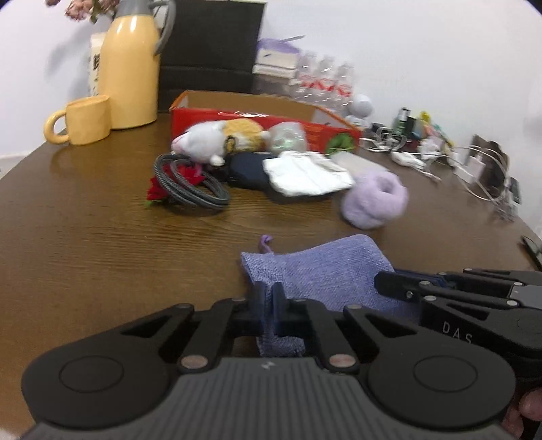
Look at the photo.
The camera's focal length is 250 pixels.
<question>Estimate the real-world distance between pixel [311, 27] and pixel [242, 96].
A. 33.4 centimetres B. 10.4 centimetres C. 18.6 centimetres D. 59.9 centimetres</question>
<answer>A. 33.4 centimetres</answer>
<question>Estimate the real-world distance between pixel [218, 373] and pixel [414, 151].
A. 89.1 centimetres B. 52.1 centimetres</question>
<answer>A. 89.1 centimetres</answer>
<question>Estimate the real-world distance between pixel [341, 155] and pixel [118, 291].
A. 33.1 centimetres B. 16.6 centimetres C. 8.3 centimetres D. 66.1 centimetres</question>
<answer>A. 33.1 centimetres</answer>
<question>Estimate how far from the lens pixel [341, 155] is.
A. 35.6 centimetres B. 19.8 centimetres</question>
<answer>A. 35.6 centimetres</answer>
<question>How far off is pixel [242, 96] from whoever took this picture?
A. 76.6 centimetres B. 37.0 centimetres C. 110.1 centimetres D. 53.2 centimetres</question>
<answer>D. 53.2 centimetres</answer>
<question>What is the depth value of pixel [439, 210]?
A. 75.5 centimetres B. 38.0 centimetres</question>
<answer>B. 38.0 centimetres</answer>
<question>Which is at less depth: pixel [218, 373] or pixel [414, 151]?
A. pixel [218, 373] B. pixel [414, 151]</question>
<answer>A. pixel [218, 373]</answer>
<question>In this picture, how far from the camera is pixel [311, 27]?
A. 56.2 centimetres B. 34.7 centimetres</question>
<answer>A. 56.2 centimetres</answer>
